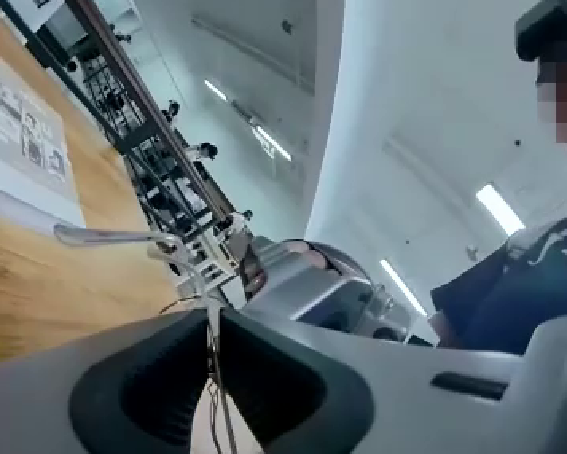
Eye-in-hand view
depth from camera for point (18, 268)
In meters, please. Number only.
0.140
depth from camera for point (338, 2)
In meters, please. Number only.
1.012
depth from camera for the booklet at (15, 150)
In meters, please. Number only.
0.147
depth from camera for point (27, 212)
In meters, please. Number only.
0.157
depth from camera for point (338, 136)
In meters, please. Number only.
2.200
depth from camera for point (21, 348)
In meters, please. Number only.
0.111
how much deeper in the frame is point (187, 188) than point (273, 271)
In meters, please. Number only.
2.187
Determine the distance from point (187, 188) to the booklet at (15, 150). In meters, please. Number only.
2.320
